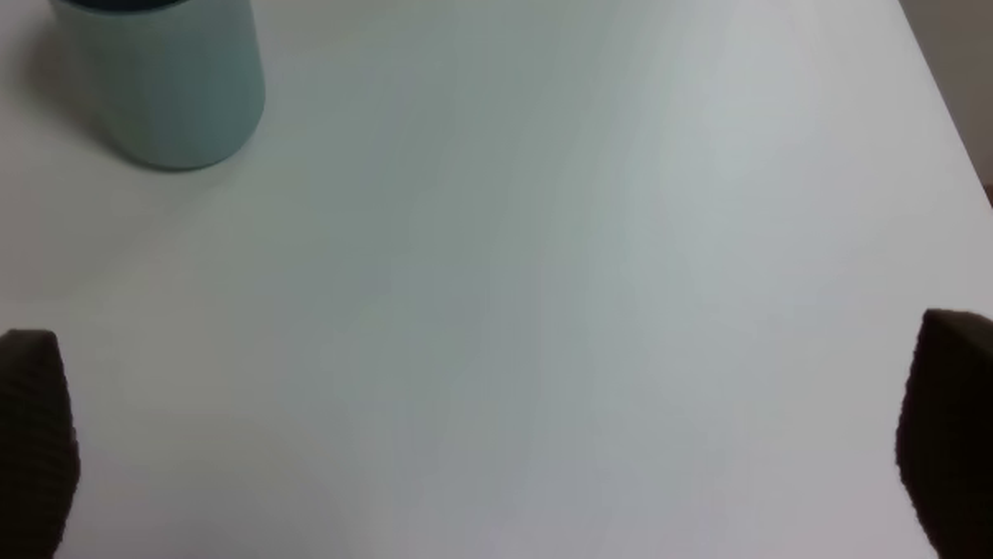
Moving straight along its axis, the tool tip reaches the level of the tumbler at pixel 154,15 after 21 cm.
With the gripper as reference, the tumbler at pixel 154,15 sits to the left.
